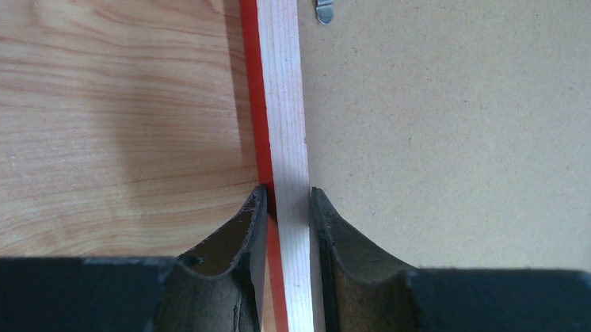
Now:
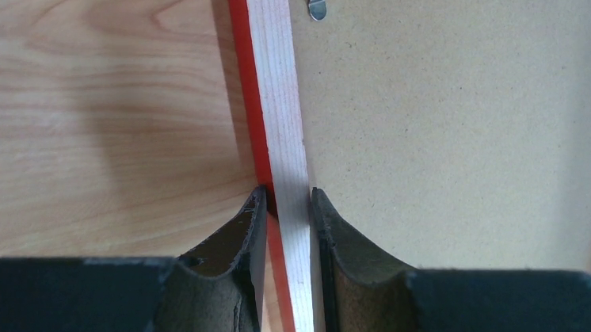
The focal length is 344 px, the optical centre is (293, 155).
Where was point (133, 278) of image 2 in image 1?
on the gripper
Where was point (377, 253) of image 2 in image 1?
on the gripper
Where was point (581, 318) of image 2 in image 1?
on the gripper
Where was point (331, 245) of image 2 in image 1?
on the gripper
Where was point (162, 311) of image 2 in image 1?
on the gripper
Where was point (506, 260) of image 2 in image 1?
hidden
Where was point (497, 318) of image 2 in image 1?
on the gripper
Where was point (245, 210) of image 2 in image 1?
on the gripper
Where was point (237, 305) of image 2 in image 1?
on the gripper
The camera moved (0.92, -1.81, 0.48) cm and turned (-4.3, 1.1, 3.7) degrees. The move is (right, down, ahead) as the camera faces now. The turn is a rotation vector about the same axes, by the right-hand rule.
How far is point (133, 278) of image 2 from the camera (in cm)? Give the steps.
Match in image 1: it moves with the camera, so can't triangulate
Estimated depth: about 3.3 cm
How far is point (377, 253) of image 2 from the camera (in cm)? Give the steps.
Match in image 1: it moves with the camera, so can't triangulate
Estimated depth: about 8.2 cm
